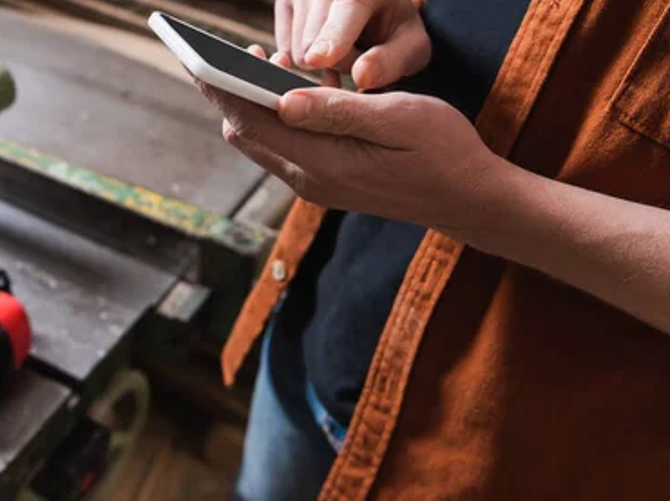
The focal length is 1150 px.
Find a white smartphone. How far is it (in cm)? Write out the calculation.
Position in the image: (225, 62)
Edge pixels: (149, 24), (317, 85)
Apparent size = √((317 − 149)² + (85 − 24)²) = 179 px
True size ≈ 11.9 cm
Distance from the camera = focal length × true size / apparent size = 1150 × 11.9 / 179 = 76.5 cm
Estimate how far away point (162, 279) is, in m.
1.22
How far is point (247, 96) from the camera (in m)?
0.74
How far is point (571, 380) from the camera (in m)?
0.81
